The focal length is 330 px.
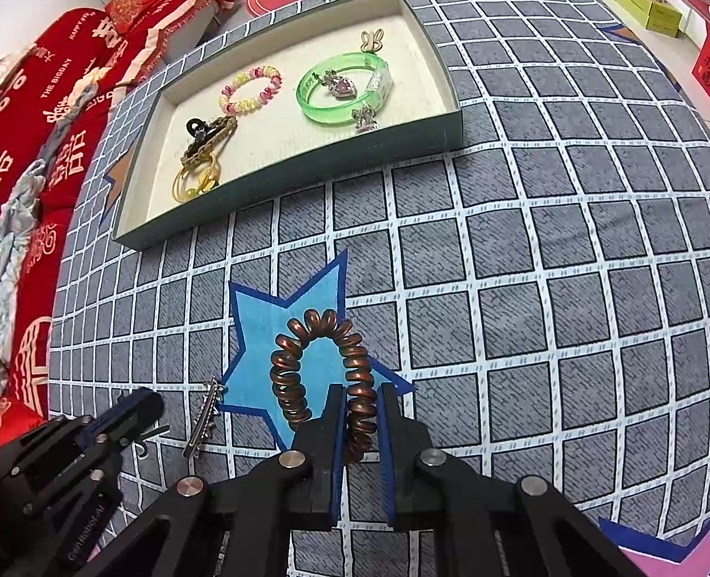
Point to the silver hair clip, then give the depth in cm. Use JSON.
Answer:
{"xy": [204, 418], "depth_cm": 19.6}

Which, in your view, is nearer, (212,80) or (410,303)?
(410,303)

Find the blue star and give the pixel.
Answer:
(271, 332)

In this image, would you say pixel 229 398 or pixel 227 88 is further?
pixel 227 88

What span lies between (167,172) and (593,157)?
360 millimetres

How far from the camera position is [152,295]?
244 millimetres

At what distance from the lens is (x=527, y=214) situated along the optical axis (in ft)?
0.546

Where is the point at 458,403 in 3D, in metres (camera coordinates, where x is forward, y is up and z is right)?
(0.154, -0.057, 0.052)

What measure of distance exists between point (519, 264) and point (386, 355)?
8.8 centimetres

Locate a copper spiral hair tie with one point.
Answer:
(322, 370)

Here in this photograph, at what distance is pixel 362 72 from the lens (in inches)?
9.12

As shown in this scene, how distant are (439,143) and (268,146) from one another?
131mm

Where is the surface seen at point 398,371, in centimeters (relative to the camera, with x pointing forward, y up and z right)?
(16.9, -4.3, 2.3)

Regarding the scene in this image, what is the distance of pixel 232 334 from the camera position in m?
0.207

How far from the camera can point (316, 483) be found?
0.231ft

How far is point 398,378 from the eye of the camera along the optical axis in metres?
0.168

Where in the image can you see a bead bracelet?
[252, 89]

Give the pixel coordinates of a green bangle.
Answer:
(343,89)

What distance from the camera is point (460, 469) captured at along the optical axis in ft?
0.228

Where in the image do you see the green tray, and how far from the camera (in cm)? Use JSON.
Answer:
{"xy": [287, 181], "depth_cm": 20.7}

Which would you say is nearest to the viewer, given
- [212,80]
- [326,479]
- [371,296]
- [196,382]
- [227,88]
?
[326,479]

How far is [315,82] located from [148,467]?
34.8 centimetres

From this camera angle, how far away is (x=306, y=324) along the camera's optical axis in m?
0.118
